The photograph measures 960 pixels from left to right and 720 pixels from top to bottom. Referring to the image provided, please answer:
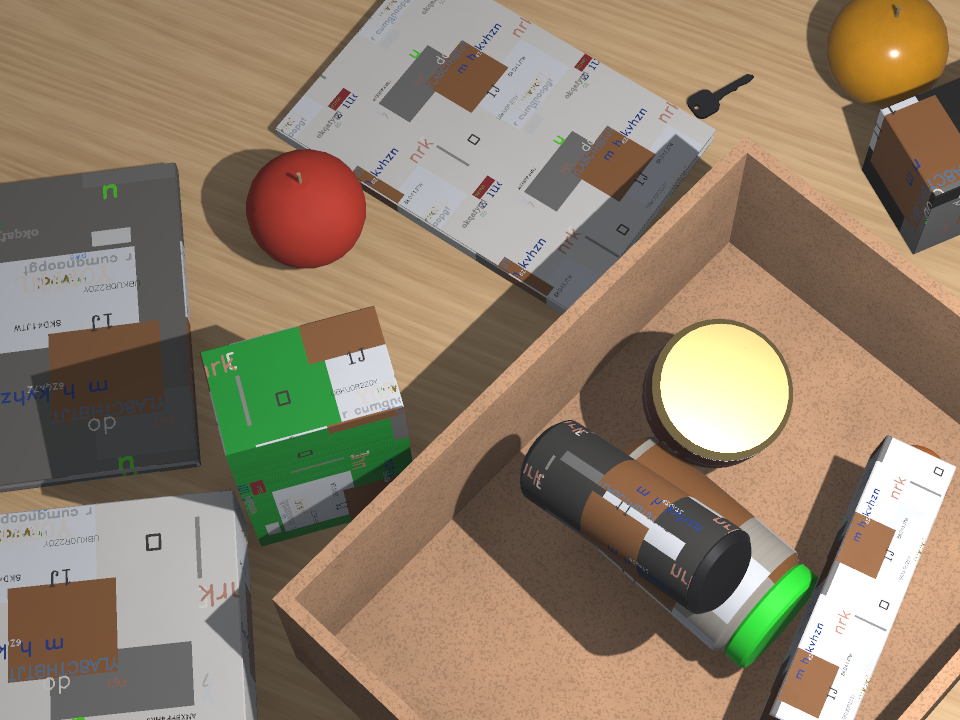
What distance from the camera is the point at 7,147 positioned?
4.372 ft

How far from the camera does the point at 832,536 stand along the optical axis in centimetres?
120.2

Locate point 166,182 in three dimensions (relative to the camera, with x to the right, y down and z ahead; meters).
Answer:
(-0.209, -0.119, 1.304)

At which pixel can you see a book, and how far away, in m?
(500, 140), 1.312 m

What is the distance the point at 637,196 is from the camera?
1.29 meters

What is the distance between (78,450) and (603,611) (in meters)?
0.34

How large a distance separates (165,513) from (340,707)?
0.16m

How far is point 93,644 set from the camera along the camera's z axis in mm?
1126

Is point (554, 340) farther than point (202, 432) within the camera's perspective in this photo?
No

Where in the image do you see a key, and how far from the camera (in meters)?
(713, 99), 1.331 meters

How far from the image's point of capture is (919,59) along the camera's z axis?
1.27 m

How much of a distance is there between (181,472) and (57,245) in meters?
0.18

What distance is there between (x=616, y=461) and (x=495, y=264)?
227 mm

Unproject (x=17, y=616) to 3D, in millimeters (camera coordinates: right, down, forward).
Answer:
(-269, 149, 1134)

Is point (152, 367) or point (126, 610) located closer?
point (126, 610)

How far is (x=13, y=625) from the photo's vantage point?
1.13 m

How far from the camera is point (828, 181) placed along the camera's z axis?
130.7 centimetres

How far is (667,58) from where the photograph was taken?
1.35 metres

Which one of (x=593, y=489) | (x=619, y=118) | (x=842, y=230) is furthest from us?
(x=619, y=118)
